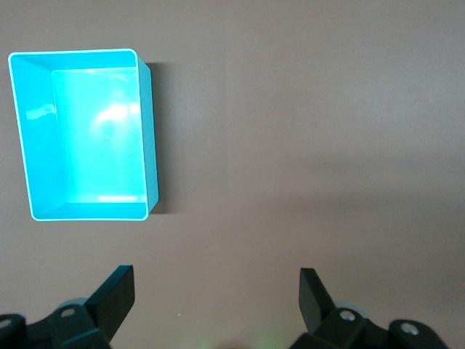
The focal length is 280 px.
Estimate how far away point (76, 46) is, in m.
0.600
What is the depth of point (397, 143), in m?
0.610
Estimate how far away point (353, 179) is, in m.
0.627
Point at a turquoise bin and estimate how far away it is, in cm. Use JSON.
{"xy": [83, 102], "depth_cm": 62.2}
